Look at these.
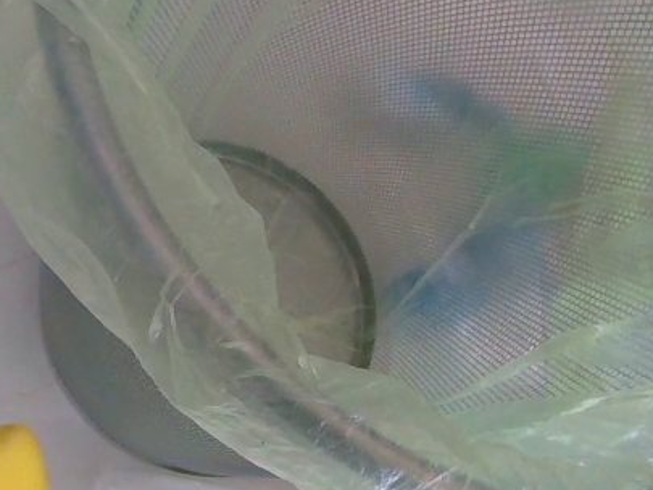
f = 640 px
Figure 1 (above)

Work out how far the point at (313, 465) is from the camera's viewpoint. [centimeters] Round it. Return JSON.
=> {"estimate_cm": 12}
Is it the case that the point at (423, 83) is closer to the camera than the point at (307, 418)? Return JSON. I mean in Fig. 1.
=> {"estimate": false}
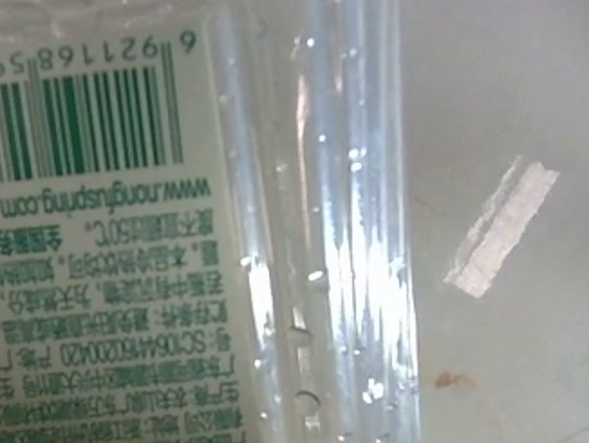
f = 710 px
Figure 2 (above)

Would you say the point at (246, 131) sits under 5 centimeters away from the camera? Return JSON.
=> {"estimate": false}
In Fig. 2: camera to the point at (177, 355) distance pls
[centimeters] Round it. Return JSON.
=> {"estimate_cm": 7}
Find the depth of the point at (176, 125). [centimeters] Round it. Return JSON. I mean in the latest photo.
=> {"estimate_cm": 6}
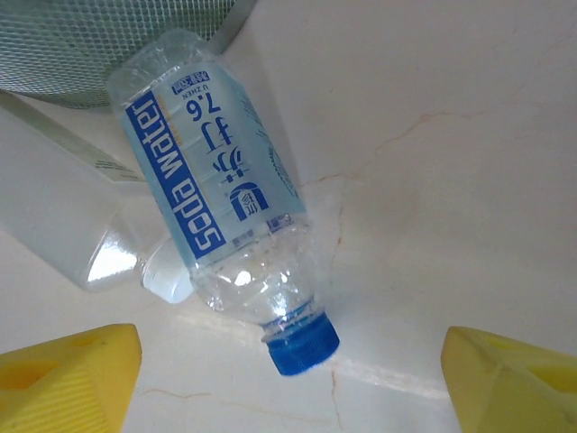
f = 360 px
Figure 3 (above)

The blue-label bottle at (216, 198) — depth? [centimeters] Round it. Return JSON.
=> {"estimate_cm": 14}
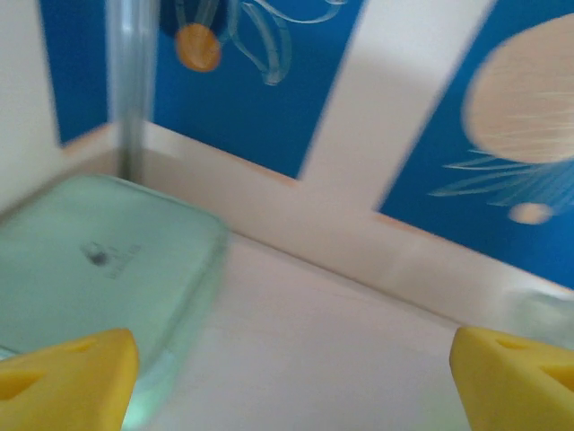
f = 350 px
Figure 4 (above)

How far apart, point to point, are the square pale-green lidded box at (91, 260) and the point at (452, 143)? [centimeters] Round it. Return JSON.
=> {"estimate_cm": 45}
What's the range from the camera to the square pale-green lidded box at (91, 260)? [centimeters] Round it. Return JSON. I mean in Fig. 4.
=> {"estimate_cm": 37}
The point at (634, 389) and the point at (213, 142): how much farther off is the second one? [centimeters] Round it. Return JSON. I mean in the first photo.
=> {"estimate_cm": 23}
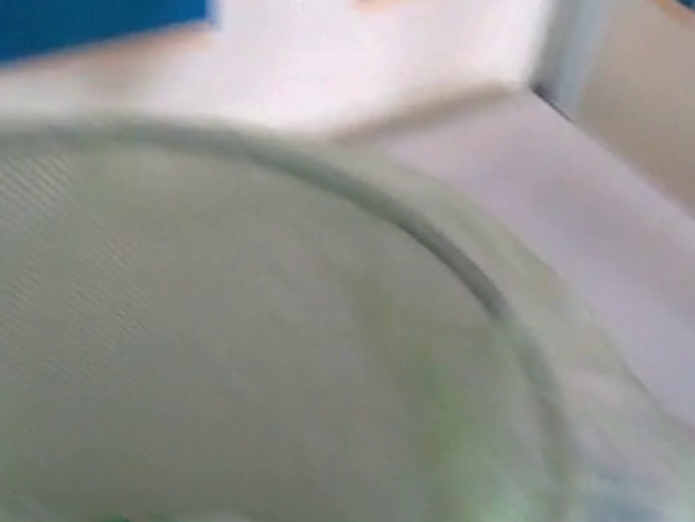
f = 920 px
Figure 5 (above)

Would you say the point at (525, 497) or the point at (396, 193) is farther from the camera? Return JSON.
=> {"estimate": "point at (396, 193)"}
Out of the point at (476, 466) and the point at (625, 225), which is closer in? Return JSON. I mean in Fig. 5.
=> {"estimate": "point at (476, 466)"}
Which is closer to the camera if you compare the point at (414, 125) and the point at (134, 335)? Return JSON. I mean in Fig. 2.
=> {"estimate": "point at (134, 335)"}
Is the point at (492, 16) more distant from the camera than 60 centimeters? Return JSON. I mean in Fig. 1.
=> {"estimate": false}
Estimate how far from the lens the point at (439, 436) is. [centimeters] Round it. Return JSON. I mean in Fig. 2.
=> {"estimate_cm": 14}
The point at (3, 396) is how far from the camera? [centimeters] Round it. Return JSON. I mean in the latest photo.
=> {"estimate_cm": 39}
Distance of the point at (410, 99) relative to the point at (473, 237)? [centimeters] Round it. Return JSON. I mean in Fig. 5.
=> {"estimate_cm": 60}
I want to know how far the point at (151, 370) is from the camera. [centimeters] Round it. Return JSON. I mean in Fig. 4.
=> {"estimate_cm": 30}
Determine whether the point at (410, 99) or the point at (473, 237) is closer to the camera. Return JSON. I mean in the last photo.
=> {"estimate": "point at (473, 237)"}
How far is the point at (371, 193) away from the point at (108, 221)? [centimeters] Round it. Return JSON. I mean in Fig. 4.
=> {"estimate_cm": 35}
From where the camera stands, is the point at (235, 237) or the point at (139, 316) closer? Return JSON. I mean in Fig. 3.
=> {"estimate": "point at (235, 237)"}
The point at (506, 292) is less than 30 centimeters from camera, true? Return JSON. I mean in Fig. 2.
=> {"estimate": true}
